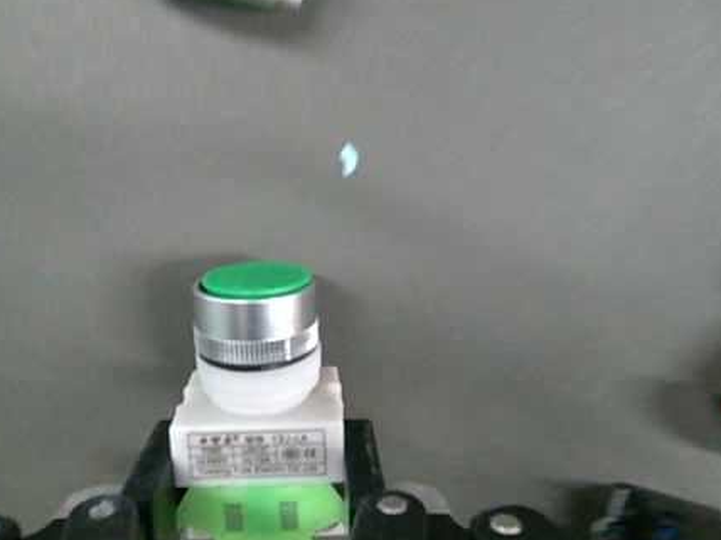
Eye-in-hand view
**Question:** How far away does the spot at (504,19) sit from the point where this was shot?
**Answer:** 6.1in.

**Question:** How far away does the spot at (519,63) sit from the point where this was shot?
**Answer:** 6.3in.

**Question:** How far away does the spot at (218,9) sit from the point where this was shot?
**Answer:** 5.8in.

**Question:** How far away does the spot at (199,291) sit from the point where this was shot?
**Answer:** 5.5in.

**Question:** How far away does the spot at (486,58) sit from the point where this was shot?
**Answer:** 6.2in.

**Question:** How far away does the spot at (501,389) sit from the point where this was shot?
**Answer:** 7.1in.

